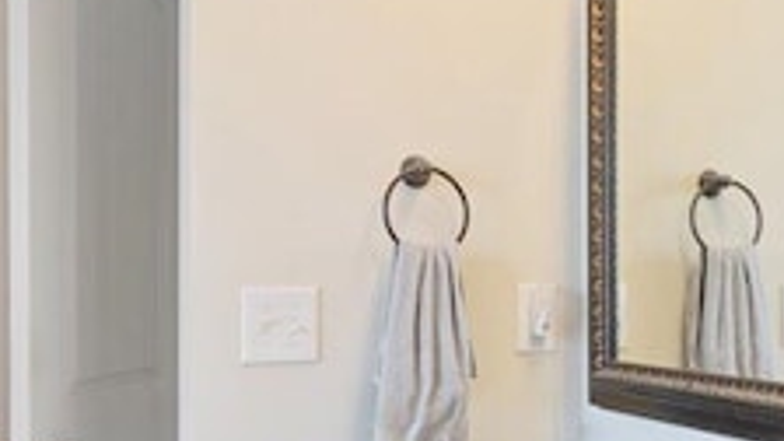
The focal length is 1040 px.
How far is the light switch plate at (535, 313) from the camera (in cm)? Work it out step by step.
Edge pixels: (537, 282), (537, 352)
True size ≈ 12.1 cm
Size in the image = 352 − 282 = 70 px
Depth = focal length × true size ÷ size in the image = 1040 × 12.1 ÷ 70 = 179.8 cm
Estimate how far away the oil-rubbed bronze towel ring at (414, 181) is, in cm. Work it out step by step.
Edge pixels: (378, 206), (471, 206)
True size ≈ 15.2 cm
Size in the image = 471 − 378 = 93 px
Depth = focal length × true size ÷ size in the image = 1040 × 15.2 ÷ 93 = 170.0 cm
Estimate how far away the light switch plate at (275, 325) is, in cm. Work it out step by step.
Edge pixels: (240, 325), (320, 325)
True size ≈ 12.5 cm
Size in the image = 320 − 240 = 80 px
Depth = focal length × true size ÷ size in the image = 1040 × 12.5 ÷ 80 = 162.5 cm
